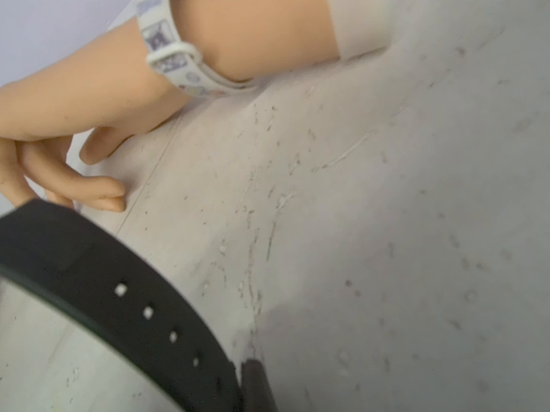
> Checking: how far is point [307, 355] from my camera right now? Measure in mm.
101 mm.
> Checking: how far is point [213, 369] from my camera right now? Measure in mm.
72 mm.
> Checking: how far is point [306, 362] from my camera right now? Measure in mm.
100 mm.
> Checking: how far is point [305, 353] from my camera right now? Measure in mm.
101 mm.
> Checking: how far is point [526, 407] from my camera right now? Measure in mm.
76 mm.
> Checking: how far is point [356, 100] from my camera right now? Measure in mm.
126 mm.
